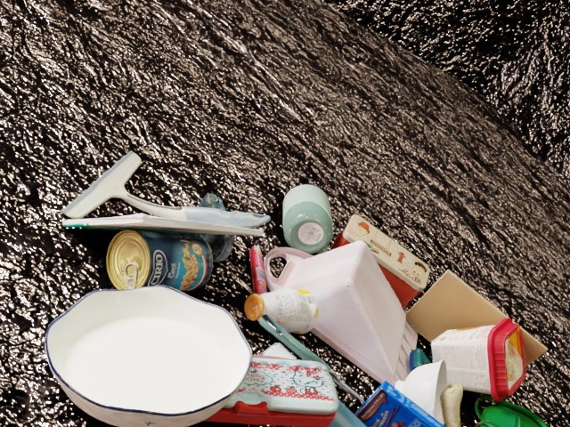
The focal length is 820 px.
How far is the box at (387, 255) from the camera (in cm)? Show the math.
Opposite edges: (346, 225), (421, 291)
Physical size ≈ 17.3 cm
Size in the image = √((421 - 346)² + (291 - 225)²) = 100 px
Distance from the camera = focal length × physical size / size in the image = 820 × 17.3 / 100 = 141.9 cm
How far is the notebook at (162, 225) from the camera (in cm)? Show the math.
Opposite edges: (62, 221), (263, 230)
Physical size ≈ 25.9 cm
Size in the image = √((263 - 62)² + (230 - 221)²) = 201 px
Distance from the camera = focal length × physical size / size in the image = 820 × 25.9 / 201 = 105.7 cm
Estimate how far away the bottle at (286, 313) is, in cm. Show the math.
Opposite edges: (244, 305), (319, 313)
Physical size ≈ 10.3 cm
Size in the image = √((319 - 244)² + (313 - 305)²) = 75 px
Distance from the camera = focal length × physical size / size in the image = 820 × 10.3 / 75 = 112.6 cm
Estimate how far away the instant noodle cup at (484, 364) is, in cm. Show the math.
Opposite edges: (432, 359), (525, 359)
Physical size ≈ 14.7 cm
Size in the image = 525 - 432 = 93 px
Distance from the camera = focal length × physical size / size in the image = 820 × 14.7 / 93 = 129.6 cm
